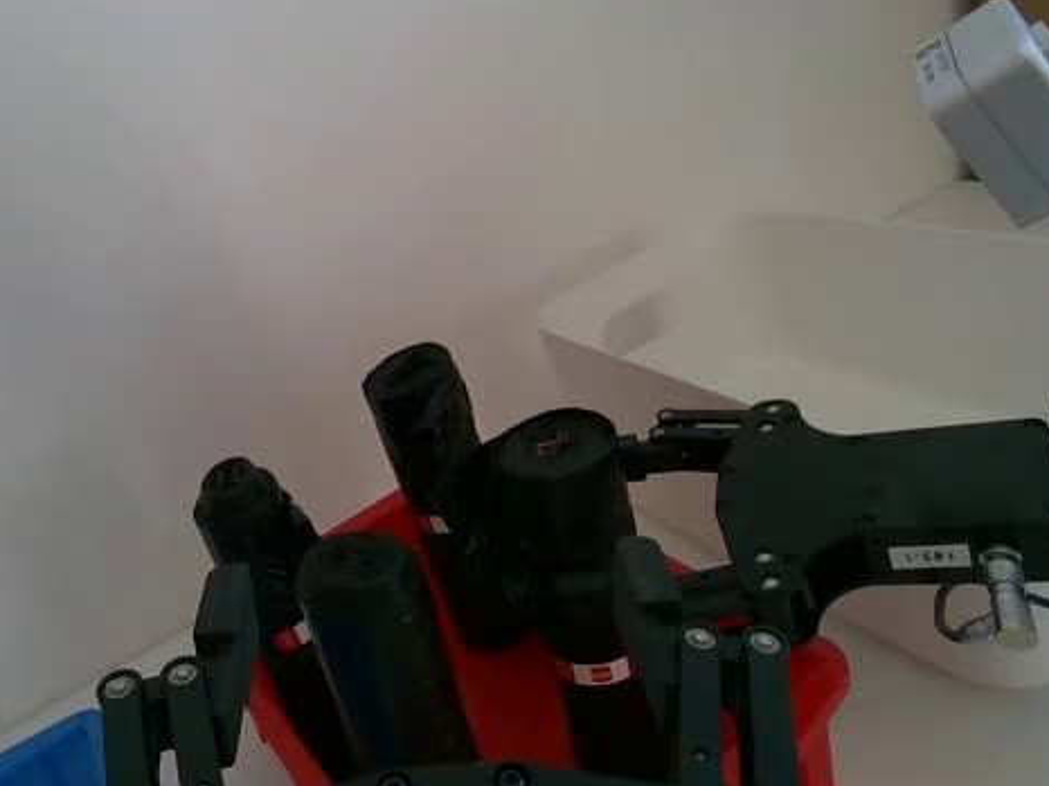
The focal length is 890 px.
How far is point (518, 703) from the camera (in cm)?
41.8
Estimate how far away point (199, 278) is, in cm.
50.6
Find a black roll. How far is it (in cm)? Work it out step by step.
Position in the image: (365, 600)
Endpoints: (326, 674), (439, 636)
Span in the image = sqrt((439 - 326)^2 + (674 - 636)^2) = 119 px
Actual span ≈ 3.7 cm
Depth = focal length * actual span / span in the image = 890 * 3.7 / 119 = 27.7 cm
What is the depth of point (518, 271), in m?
0.614
